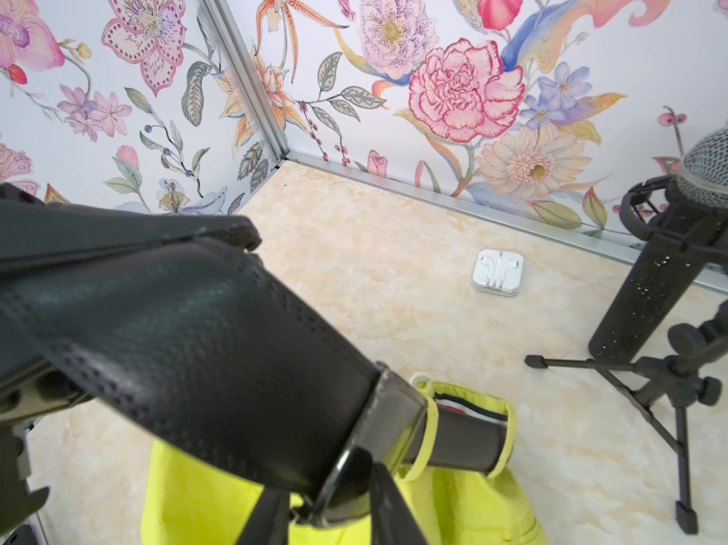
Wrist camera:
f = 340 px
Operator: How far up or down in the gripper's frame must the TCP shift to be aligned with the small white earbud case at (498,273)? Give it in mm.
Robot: Go 92 millimeters down.
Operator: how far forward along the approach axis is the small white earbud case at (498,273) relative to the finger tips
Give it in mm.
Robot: Still 356 millimeters.
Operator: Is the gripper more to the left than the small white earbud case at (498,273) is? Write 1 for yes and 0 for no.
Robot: 1
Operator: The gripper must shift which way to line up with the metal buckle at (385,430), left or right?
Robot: That's right.
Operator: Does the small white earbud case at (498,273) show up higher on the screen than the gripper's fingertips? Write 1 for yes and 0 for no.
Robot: 1.
